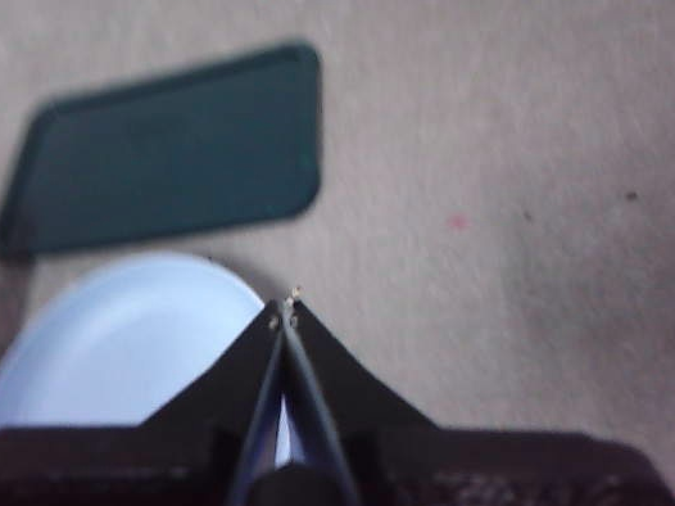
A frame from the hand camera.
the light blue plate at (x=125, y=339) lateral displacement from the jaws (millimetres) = left: 104
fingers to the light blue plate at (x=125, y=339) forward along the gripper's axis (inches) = 8
